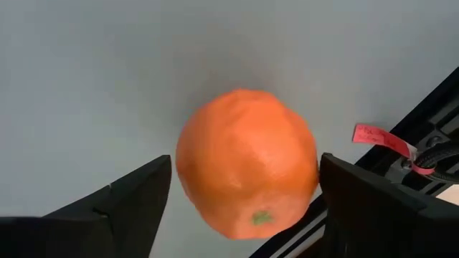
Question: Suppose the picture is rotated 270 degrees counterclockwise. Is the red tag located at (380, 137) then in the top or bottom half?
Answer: bottom

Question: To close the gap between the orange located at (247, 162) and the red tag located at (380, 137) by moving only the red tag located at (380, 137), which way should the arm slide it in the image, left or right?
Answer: left

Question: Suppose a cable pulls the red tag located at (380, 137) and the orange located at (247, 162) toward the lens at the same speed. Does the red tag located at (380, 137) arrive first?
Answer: no

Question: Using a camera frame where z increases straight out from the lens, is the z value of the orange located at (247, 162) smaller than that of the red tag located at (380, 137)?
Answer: yes

